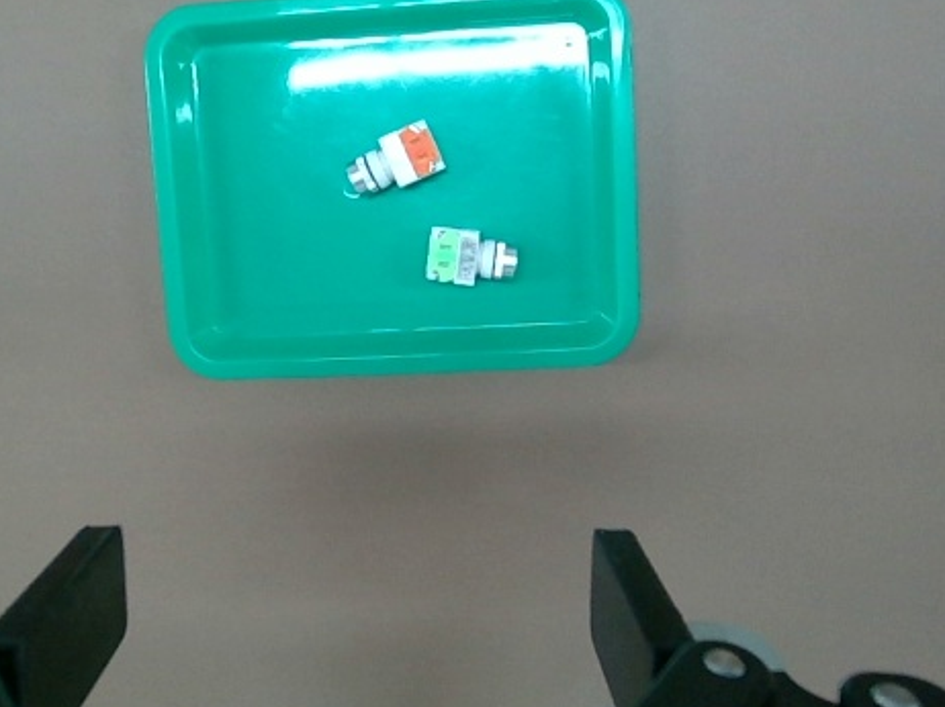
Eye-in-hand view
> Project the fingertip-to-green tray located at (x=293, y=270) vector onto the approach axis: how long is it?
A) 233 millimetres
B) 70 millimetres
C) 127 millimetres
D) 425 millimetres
D
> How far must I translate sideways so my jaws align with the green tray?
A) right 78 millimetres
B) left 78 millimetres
B
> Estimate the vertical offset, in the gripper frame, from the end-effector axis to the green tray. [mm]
Up 8 millimetres
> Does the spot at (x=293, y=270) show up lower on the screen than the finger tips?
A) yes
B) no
B
